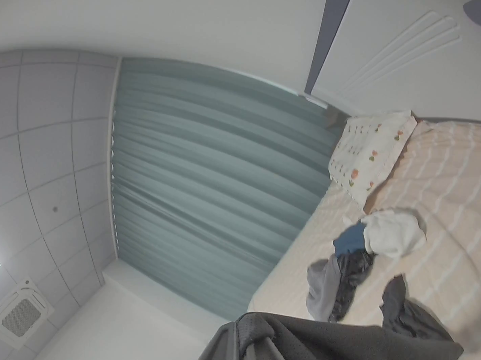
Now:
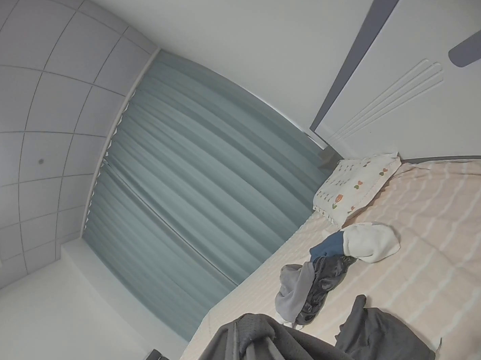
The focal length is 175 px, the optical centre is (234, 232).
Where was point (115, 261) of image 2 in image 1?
[155, 269]
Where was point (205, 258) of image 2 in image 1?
[236, 248]
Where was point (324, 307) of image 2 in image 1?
[353, 304]
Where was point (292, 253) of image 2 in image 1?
[318, 235]
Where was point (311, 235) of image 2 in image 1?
[334, 212]
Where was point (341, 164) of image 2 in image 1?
[350, 124]
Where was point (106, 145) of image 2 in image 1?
[108, 169]
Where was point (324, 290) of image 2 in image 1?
[352, 286]
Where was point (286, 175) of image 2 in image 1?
[294, 146]
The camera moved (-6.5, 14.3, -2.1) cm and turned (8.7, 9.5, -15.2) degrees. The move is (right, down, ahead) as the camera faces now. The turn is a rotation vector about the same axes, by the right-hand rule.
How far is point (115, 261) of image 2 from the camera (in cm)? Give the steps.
In image 1: (155, 269)
Lens distortion: too large to triangulate
Estimated depth ≈ 258.7 cm
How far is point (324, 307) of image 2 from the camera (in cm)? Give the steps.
In image 1: (353, 304)
Lens distortion: too large to triangulate
Estimated depth ≈ 49.9 cm
